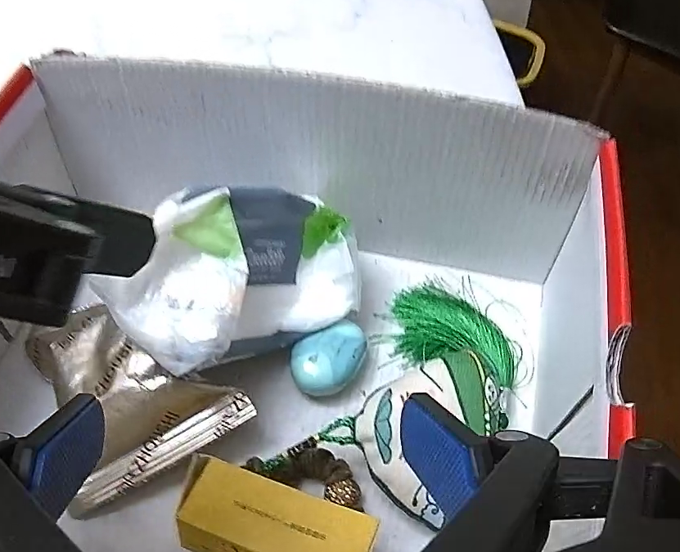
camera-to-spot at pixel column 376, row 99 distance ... 254 mm
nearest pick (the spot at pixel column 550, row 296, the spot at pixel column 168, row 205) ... The spot at pixel column 168, row 205
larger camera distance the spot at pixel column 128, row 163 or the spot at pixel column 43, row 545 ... The spot at pixel column 128, row 163
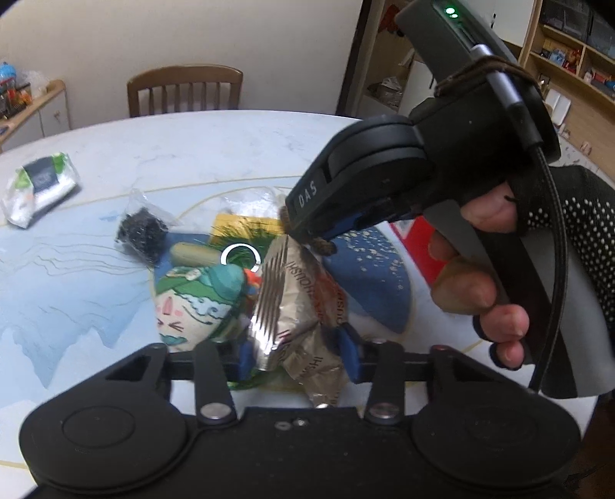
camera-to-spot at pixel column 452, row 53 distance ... 74 mm
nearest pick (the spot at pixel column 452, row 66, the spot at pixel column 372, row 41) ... The spot at pixel column 452, row 66
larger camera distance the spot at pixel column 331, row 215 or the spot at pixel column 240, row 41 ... The spot at pixel column 240, row 41
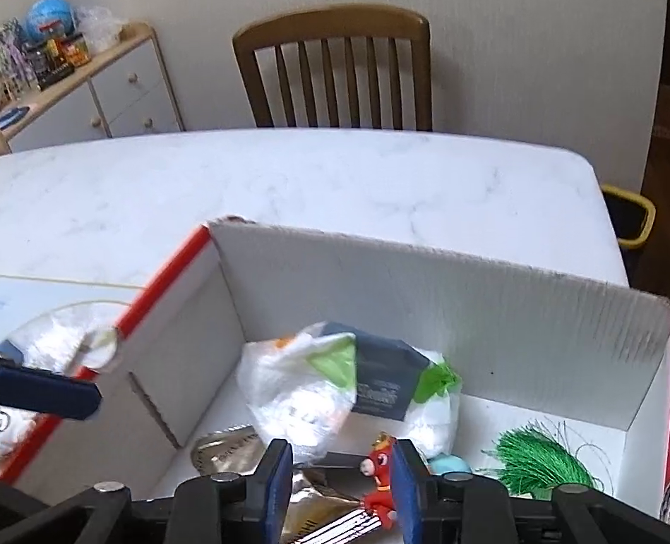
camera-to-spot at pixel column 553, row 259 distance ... 413 mm
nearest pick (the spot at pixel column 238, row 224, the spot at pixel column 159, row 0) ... The spot at pixel column 238, row 224
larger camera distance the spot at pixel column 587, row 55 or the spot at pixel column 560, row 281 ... The spot at pixel column 587, row 55
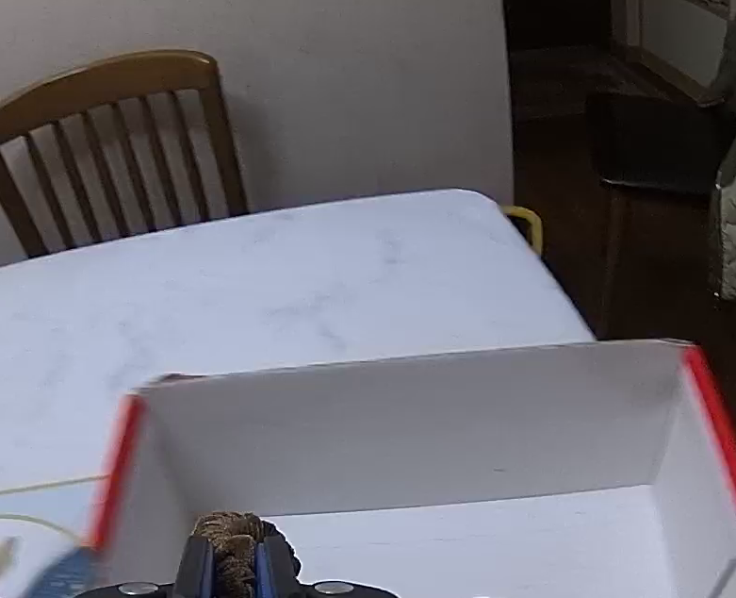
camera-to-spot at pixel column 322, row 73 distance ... 1283 mm
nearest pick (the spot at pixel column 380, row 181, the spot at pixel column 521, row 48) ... The spot at pixel column 380, row 181
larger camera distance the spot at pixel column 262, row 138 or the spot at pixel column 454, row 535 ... The spot at pixel column 262, row 138
